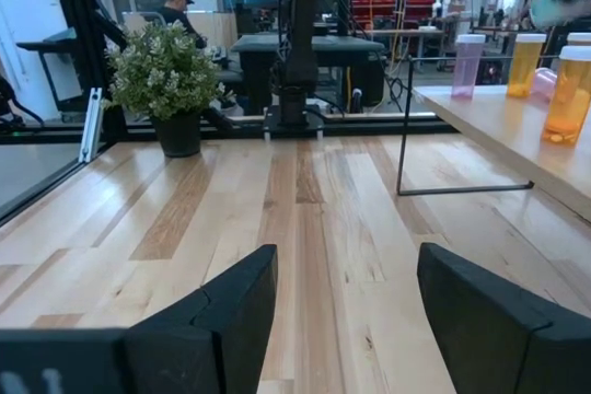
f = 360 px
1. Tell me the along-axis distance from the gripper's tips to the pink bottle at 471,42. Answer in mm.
The pink bottle at 471,42 lies ahead of the gripper tips, along the gripper axis, by 293 millimetres.
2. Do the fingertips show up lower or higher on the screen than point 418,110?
The fingertips are lower in the image.
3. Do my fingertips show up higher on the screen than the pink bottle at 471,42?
No.
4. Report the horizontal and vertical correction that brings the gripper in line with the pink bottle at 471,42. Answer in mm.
The alignment correction needed for the pink bottle at 471,42 in the tool frame is 145 millimetres right and 78 millimetres up.
